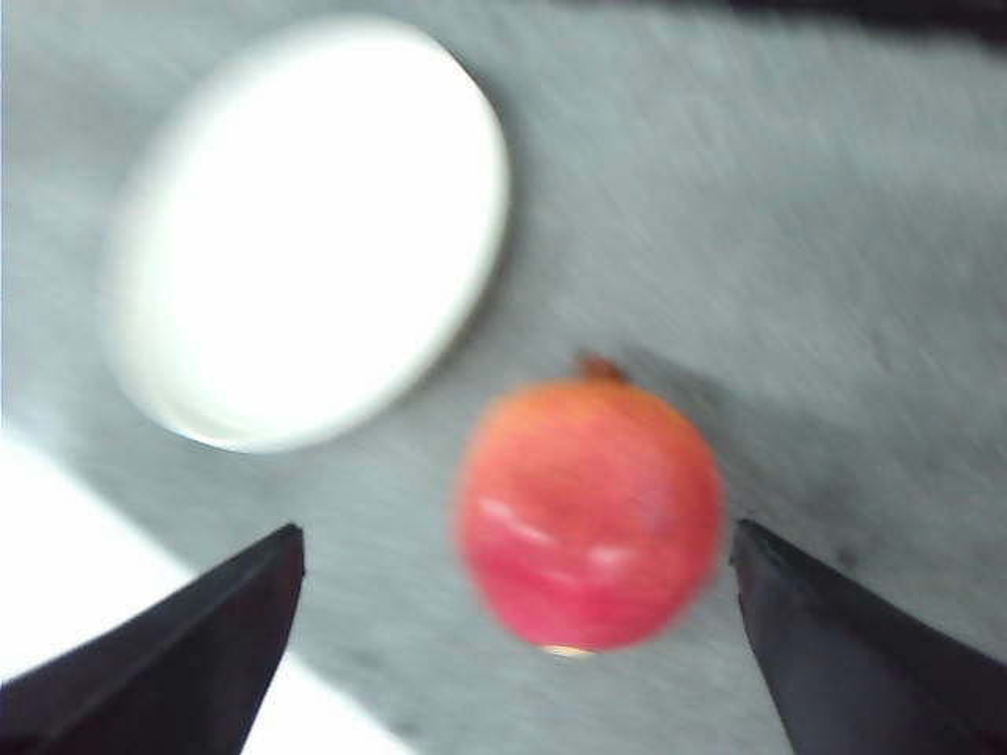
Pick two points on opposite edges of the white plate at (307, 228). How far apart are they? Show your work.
Real size ≈ 22.6 cm
Opposite edges: (136, 406), (468, 75)
Apparent size = √((468 - 136)² + (406 - 75)²) = 469 px
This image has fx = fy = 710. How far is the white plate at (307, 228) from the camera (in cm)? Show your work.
Distance = focal length × real size / apparent size = 710 × 22.6 / 469 = 34.2 cm
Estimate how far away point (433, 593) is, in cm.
26.6
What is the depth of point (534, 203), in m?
0.293
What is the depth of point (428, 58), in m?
0.317
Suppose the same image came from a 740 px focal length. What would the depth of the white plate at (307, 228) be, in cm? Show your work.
Distance = focal length × real size / apparent size = 740 × 22.6 / 469 = 35.7 cm
